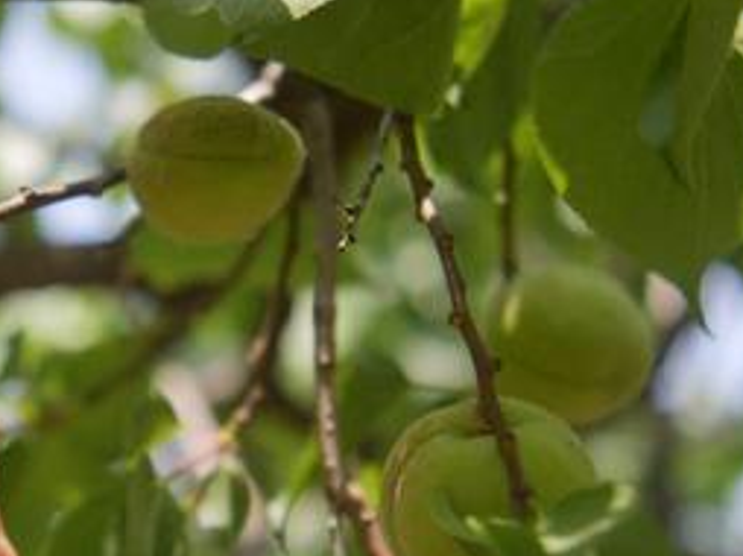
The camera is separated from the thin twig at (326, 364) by 755 millimetres.
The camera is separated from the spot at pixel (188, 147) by 745 millimetres.
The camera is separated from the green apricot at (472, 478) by 687 millimetres.
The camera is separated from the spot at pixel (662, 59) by 725 millimetres.
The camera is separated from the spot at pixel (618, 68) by 722 millimetres.
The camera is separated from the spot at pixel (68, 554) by 821 millimetres.
